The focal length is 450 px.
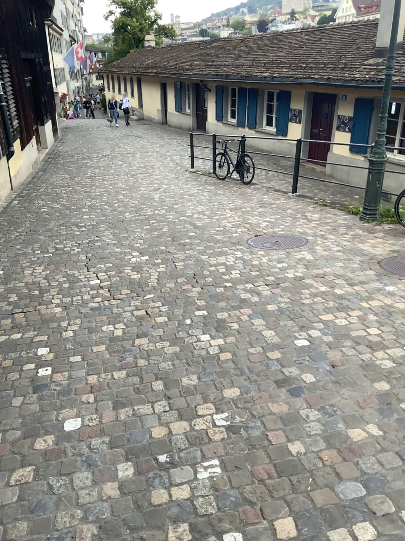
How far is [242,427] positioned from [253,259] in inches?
108

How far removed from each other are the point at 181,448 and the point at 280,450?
46 centimetres

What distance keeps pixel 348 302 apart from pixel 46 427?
2455mm

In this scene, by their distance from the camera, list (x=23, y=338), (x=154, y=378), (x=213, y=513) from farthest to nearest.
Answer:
(x=23, y=338), (x=154, y=378), (x=213, y=513)

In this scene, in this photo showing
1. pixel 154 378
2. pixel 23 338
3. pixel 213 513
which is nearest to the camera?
pixel 213 513

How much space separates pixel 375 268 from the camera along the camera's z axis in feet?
14.3

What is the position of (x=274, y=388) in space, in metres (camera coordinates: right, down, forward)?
(0.41, 0.71, 2.55)

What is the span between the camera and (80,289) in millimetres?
4188

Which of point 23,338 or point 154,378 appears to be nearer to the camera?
point 154,378

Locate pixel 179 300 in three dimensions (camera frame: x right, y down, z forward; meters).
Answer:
(-0.19, 0.31, 3.89)

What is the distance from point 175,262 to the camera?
189 inches

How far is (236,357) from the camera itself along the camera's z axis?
2.92 m

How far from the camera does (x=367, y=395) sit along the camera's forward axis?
242cm

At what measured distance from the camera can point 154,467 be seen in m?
2.01

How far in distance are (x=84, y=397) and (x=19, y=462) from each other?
0.55 meters

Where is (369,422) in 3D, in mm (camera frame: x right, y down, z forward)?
(824, 777, 2203)

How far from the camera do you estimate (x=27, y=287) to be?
426cm

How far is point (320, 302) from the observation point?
369cm

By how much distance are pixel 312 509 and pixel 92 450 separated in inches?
40.6

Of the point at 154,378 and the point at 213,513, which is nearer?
the point at 213,513

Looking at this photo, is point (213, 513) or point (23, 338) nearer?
point (213, 513)

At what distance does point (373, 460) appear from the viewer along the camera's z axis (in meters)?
1.96

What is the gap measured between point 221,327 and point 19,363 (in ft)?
4.68
